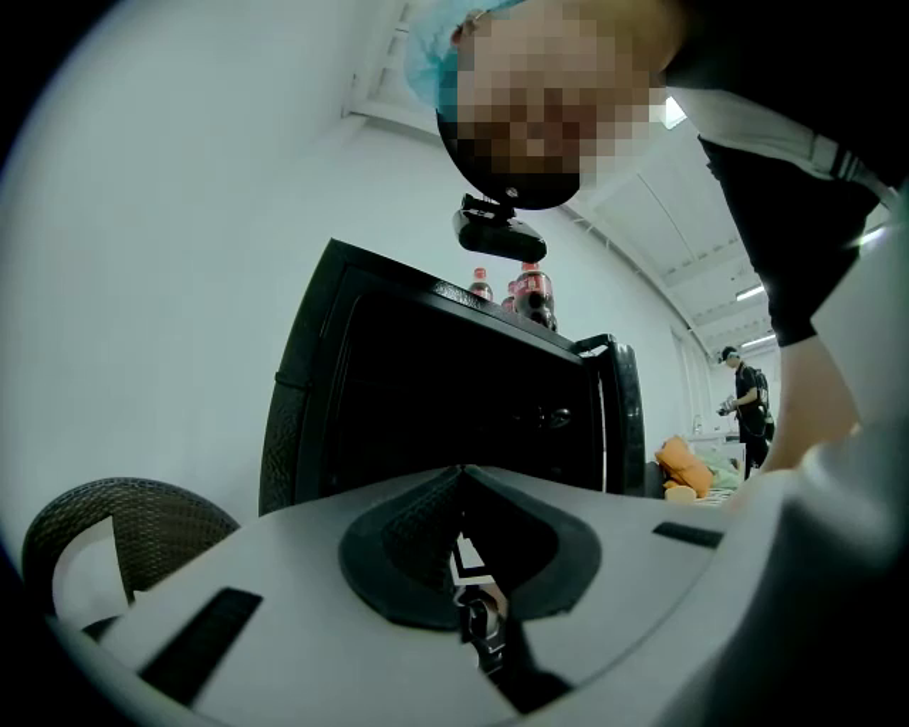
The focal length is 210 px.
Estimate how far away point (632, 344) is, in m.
1.47
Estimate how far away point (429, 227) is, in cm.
91.9
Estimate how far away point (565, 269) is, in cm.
129.2
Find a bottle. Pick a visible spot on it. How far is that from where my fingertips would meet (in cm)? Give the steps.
Where the fingertips would meet: at (469, 457), depth ≈ 11.0 cm
Bottle: at (534, 298), depth ≈ 29.2 cm
Ahead = object depth - fingertip depth = 29.2 - 11.0 = 18.2 cm
Right of the fingertips ≈ 10.7 cm
Down from the fingertips ≈ -14.1 cm
Straight-line distance = sqrt(ahead^2 + right^2 + down^2) = sqrt(18.2^2 + 10.7^2 + (-14.1)^2) = 25.4 cm
